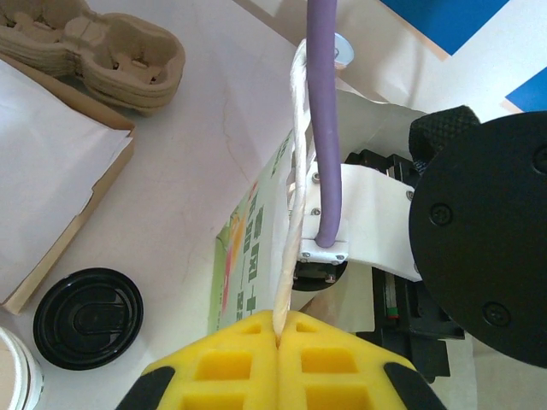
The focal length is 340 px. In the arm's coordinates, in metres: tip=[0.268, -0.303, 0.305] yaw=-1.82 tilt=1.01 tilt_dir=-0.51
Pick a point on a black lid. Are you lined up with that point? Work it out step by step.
Black lid: at (88, 318)
Going straight down, the gripper lands at: (170, 372)
Gap right in the image ≈ -0.083 m
Gap up in the image ≈ 0.045 m
Image right, in the arm's axes = (cos(yaw), sin(yaw)) = (cos(-1.82), sin(-1.82)) = (-0.247, -0.969)
Image up, in the arm's axes = (-sin(yaw), cos(yaw)) = (0.969, -0.247)
Move = gap right * image right + gap up * image up = -0.083 * (-0.247, -0.969) + 0.045 * (0.969, -0.247) = (0.064, 0.069) m
Goal = tip + move = (0.268, -0.303) + (0.064, 0.069) = (0.332, -0.234) m
Length of the move = sqrt(0.064^2 + 0.069^2) = 0.094 m
Lined up (within 0.02 m)? 0.094 >= 0.02, so no
